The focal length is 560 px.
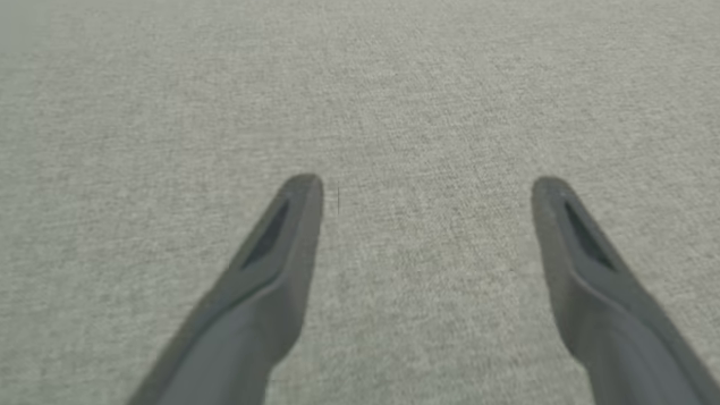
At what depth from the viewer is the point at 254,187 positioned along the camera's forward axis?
0.605 feet

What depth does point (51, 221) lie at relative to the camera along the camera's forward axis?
17.8 centimetres

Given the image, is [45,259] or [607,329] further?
[45,259]

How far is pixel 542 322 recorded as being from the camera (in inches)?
5.68

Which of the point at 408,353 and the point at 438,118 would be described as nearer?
the point at 408,353

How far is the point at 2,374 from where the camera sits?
0.473 feet

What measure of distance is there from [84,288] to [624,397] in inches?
5.54

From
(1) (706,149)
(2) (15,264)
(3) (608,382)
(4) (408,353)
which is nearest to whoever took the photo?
(3) (608,382)

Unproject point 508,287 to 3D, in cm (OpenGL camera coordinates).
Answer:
(4.1, -2.4, -15.2)

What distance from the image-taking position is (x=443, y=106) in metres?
0.212

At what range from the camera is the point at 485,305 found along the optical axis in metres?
0.149

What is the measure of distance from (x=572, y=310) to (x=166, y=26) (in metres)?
0.255

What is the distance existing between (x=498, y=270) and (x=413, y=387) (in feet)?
0.136

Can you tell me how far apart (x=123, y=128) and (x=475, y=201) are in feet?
0.423

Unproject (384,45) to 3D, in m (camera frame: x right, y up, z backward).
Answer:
(0.011, 0.072, -0.252)

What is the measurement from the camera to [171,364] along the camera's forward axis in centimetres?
7.2

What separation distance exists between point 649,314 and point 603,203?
0.109 meters

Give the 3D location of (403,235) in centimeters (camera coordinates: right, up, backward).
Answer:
(1.3, -1.0, -16.7)

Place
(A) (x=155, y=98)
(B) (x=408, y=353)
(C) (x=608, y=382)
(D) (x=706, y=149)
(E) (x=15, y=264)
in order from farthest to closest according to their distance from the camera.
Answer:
(A) (x=155, y=98), (D) (x=706, y=149), (E) (x=15, y=264), (B) (x=408, y=353), (C) (x=608, y=382)

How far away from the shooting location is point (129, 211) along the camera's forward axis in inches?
7.09

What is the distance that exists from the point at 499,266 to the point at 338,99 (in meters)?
0.098

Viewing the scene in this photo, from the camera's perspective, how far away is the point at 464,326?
0.145m
